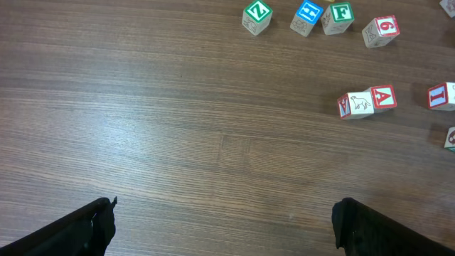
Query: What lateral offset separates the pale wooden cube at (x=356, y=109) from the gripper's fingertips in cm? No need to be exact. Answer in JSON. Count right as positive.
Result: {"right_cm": 16}
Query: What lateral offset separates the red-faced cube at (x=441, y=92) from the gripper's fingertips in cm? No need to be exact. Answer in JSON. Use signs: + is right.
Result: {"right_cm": 28}
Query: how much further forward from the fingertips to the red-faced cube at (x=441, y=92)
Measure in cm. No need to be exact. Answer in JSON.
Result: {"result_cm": 22}
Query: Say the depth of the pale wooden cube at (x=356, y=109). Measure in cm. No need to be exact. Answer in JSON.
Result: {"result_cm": 29}
